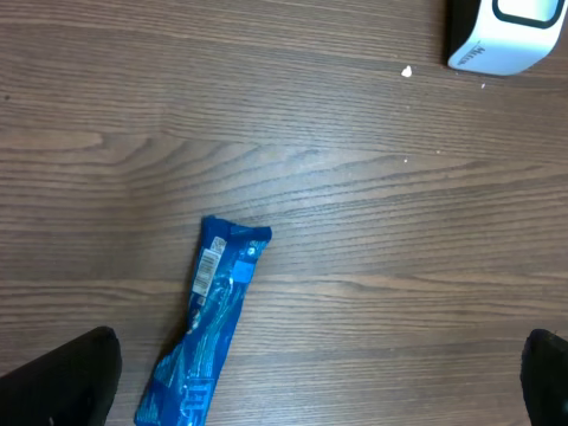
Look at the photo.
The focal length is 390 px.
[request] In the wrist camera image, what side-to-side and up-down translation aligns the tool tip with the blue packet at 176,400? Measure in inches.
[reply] left 4.4; down 7.9
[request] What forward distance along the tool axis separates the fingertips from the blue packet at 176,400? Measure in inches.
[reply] 5.5
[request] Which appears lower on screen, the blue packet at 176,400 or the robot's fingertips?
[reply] the blue packet at 176,400
